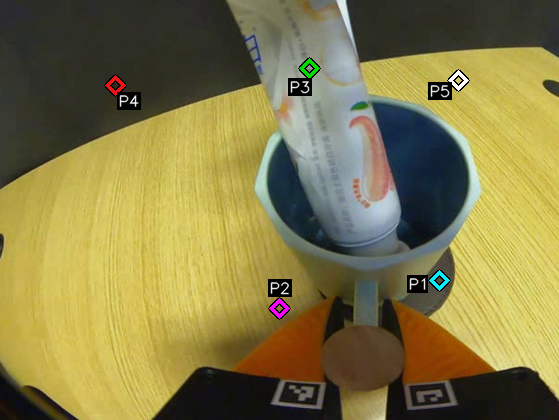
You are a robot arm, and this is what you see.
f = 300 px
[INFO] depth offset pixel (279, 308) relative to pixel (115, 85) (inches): -4
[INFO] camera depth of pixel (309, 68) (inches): 3
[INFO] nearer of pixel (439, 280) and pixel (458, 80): pixel (439, 280)
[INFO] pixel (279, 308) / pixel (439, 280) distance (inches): 4
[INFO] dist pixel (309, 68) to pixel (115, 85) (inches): 12
